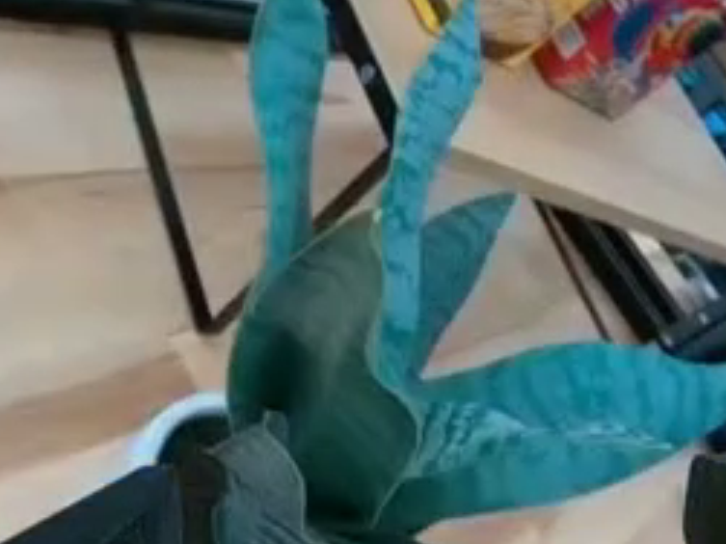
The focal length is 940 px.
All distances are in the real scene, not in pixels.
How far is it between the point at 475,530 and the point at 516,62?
0.789ft

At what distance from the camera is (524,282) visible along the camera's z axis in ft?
2.28

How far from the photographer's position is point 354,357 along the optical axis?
0.618ft

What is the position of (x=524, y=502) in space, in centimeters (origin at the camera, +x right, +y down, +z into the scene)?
(4.2, 6.1, 24.4)

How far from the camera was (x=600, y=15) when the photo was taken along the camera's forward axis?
0.45 m

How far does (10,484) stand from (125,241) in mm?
140

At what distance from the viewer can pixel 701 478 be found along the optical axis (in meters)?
0.10

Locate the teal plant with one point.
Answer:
[394, 363]

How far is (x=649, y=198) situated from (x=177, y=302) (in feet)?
0.81

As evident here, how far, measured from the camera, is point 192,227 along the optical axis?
46.5 cm

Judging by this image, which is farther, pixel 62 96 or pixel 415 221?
pixel 62 96

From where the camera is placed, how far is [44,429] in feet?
1.12

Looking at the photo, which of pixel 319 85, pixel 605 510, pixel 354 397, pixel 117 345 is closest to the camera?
pixel 354 397

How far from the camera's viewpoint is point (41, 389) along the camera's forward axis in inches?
13.84

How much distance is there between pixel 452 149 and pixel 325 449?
174 mm

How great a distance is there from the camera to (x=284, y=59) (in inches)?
9.06

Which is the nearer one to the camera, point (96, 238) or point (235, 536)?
point (235, 536)

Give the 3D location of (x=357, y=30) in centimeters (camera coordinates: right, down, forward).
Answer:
(-0.3, -9.6, 38.2)
